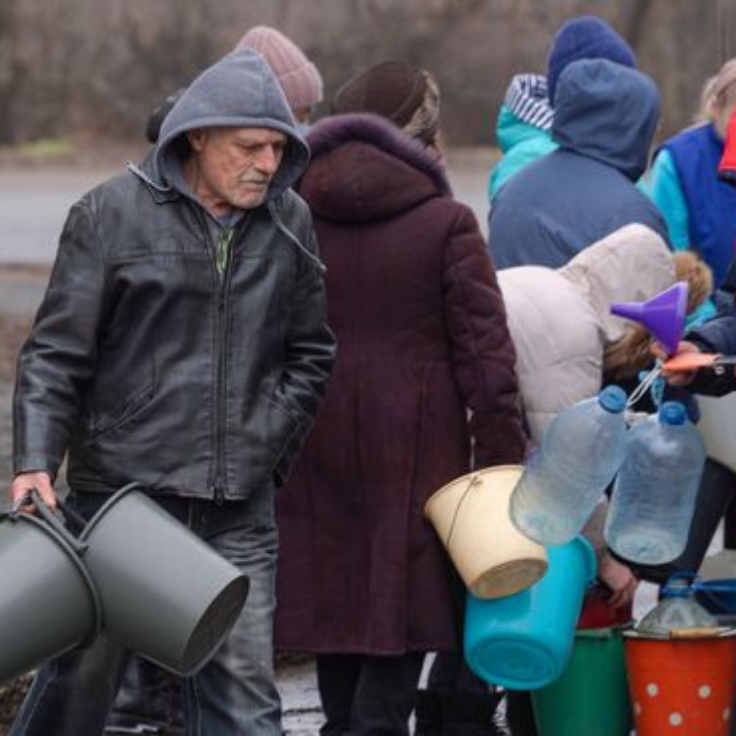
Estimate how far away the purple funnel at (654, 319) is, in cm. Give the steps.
Endpoints: (611, 312), (687, 312)
Physical span ≈ 17.1 cm
Apparent span = 687 - 611 = 76 px
Focal length ≈ 4910 px
Distance = focal length × physical span / apparent span = 4910 × 17.1 / 76 = 1104.8 cm
